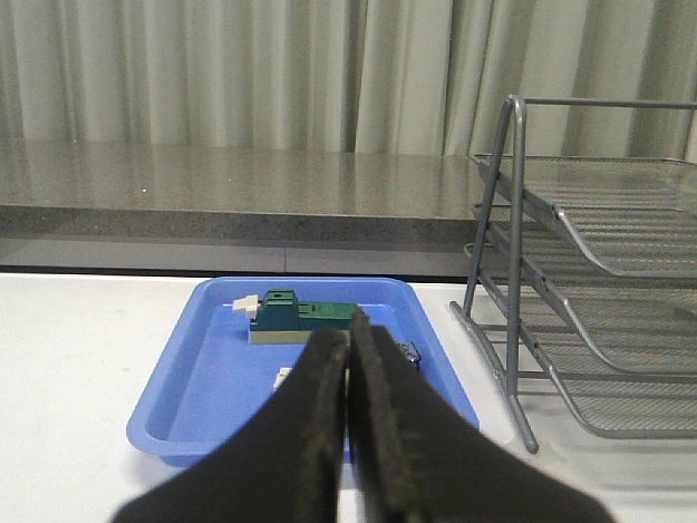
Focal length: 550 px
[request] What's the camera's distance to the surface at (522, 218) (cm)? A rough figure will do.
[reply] The distance between the lens and the surface at (522, 218) is 45 cm.
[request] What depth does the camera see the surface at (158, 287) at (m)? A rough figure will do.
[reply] The depth of the surface at (158, 287) is 0.70 m.
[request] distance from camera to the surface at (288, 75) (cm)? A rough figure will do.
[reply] The camera is separated from the surface at (288, 75) by 109 cm.
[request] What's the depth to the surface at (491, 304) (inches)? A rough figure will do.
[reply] Measured from the camera, the surface at (491, 304) is 27 in away.
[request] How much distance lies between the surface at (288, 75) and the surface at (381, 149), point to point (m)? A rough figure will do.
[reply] The vector from the surface at (288, 75) to the surface at (381, 149) has a length of 0.26 m.
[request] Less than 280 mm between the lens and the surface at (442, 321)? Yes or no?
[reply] no
